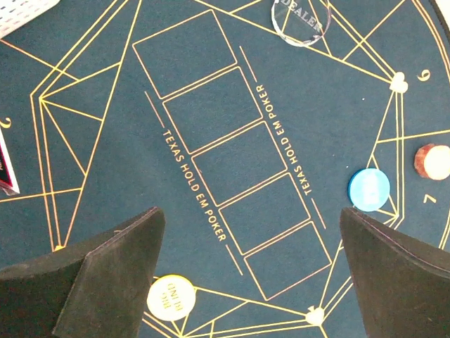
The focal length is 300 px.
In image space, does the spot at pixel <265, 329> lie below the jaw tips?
yes
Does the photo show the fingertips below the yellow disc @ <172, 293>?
no
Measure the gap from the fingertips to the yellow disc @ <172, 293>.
22.7 centimeters
